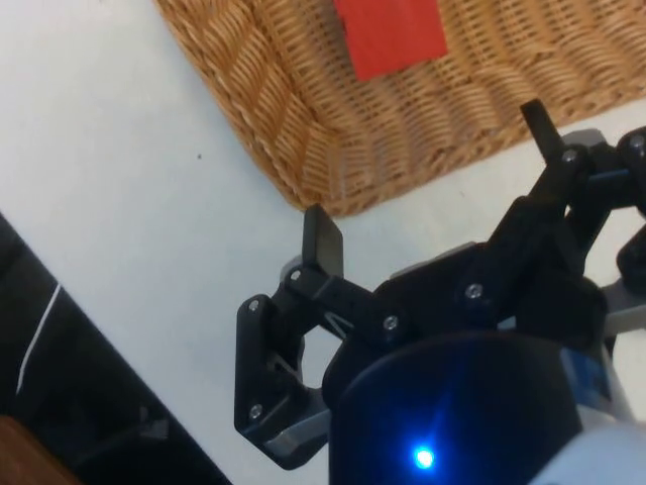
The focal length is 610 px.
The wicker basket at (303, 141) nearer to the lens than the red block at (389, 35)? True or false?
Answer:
False.
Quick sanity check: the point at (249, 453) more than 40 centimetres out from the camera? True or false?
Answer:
True.
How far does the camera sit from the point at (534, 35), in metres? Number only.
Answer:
0.366
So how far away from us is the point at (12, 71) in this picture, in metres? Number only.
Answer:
0.406
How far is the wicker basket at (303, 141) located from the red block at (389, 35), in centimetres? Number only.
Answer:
9.8
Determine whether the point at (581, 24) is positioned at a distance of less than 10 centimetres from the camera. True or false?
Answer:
False.
